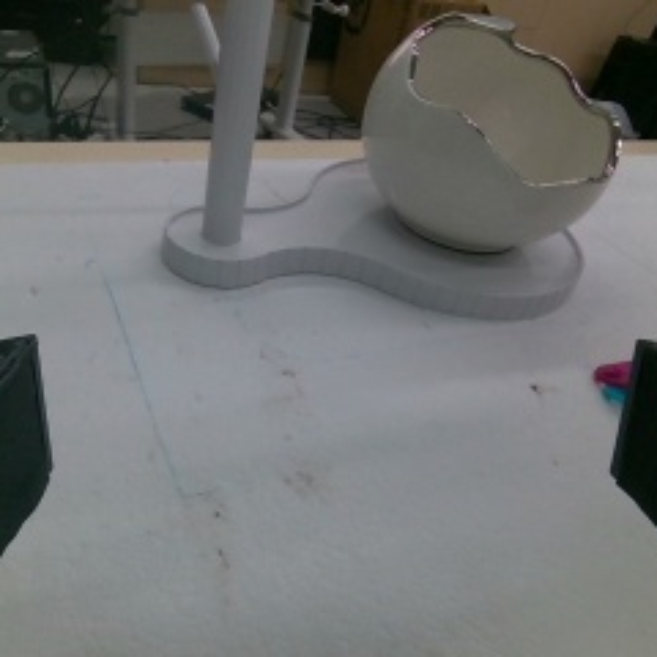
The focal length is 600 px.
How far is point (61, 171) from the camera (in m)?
0.364
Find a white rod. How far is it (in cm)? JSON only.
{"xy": [239, 99], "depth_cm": 25.4}
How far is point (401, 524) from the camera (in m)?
0.203
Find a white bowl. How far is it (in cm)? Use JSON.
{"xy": [516, 143], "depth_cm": 36.2}
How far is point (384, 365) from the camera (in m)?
0.268
